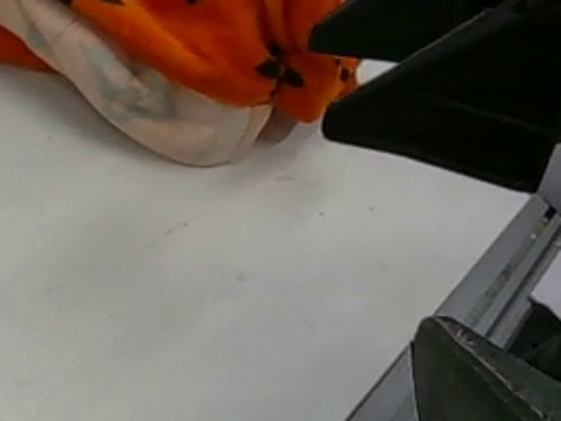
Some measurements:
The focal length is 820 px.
In this photo, of the spot at pixel (281, 392) and the spot at pixel (342, 258), the more distant one is the spot at pixel (342, 258).
In this photo, of the spot at pixel (549, 264) and the spot at pixel (176, 394), the more distant one is the spot at pixel (549, 264).
In this photo, of the spot at pixel (168, 164) and the spot at pixel (392, 84), the more distant one is the spot at pixel (168, 164).
The distance from the spot at pixel (342, 258) to the spot at pixel (482, 212) is 18 centimetres.
Taking depth into account, the spot at pixel (281, 392) and the spot at pixel (392, 84) are 24 centimetres apart.
